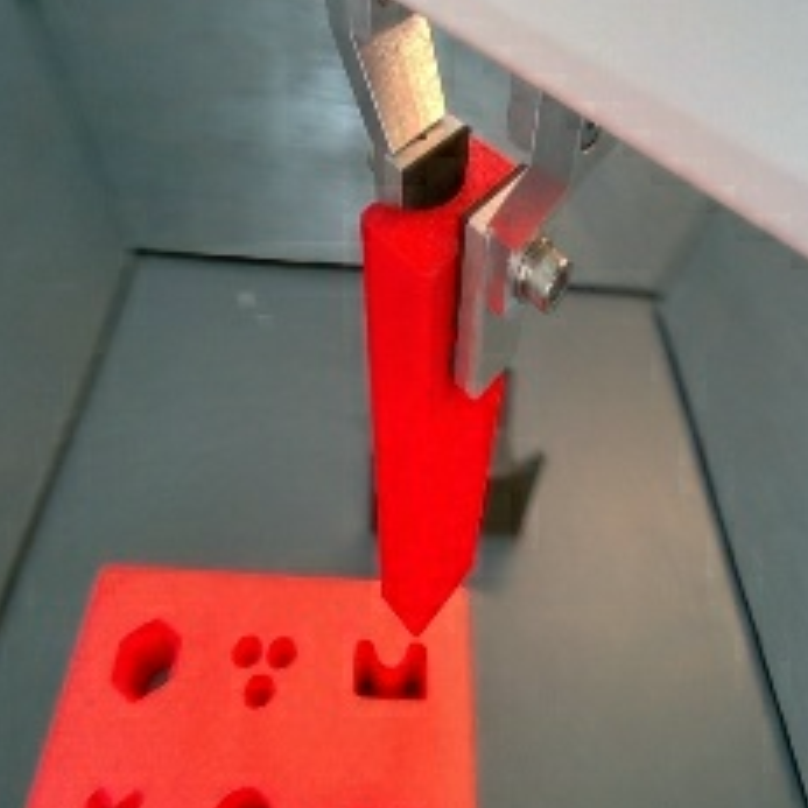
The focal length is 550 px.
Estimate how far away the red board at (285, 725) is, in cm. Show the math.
Real span: about 22.6 cm
Edge pixels: (54, 725), (470, 725)
Span in the image = 470 - 54 = 416 px
Depth = focal length * real span / span in the image = 550 * 22.6 / 416 = 29.9 cm
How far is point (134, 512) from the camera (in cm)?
41.2
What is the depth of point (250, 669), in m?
0.314
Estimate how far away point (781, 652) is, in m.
0.384
